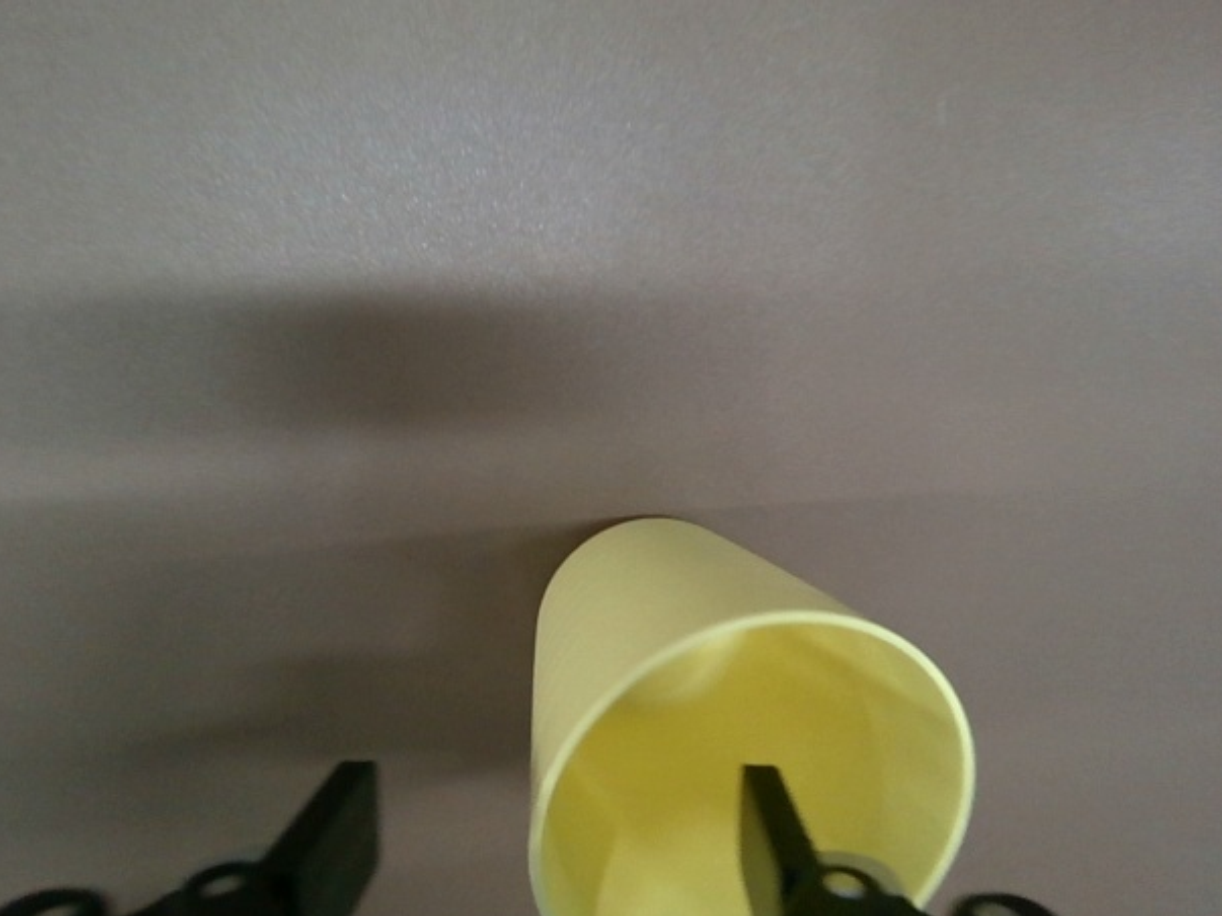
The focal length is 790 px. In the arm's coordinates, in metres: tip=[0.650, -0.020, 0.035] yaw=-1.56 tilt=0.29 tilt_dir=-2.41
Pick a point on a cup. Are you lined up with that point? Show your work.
Cup: at (645, 669)
Spot straight below the gripper: (560, 792)
Gap right in the picture ≈ 0.010 m
Gap up in the picture ≈ 0.047 m
Picture right, in the arm's axes = (cos(yaw), sin(yaw)) = (cos(-1.56), sin(-1.56)) = (0.011, -1.000)
Picture up, in the arm's axes = (-sin(yaw), cos(yaw)) = (1.000, 0.011)
Move = gap right × picture right + gap up × picture up = 0.010 × (0.011, -1.000) + 0.047 × (1.000, 0.011) = (0.047, -0.009) m
Target = tip + move = (0.650, -0.020) + (0.047, -0.009) = (0.697, -0.029) m
Distance to move = √(0.047² + (-0.009)²) = 0.048 m
Lined up (within 0.02 m)? 0.048 ≥ 0.02, so no
